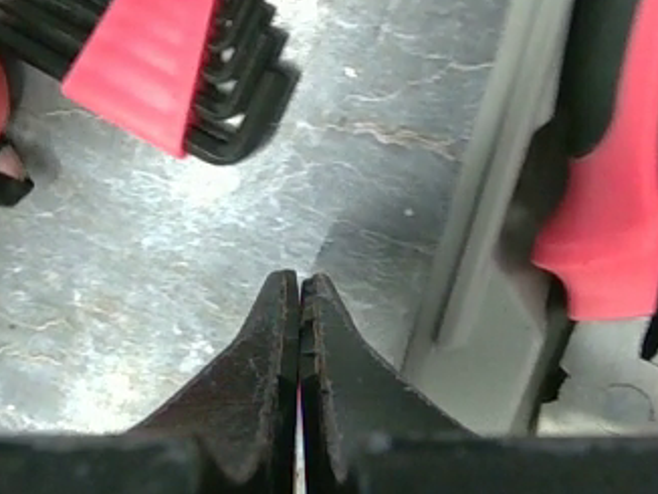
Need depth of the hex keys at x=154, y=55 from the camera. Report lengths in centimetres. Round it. 14 centimetres
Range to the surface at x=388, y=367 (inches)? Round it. 4 inches
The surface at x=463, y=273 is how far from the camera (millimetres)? 132 millimetres
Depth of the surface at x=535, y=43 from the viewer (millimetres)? 113 millimetres
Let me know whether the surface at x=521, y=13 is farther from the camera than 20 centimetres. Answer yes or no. No
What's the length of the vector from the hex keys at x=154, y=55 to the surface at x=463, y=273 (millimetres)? 69 millimetres
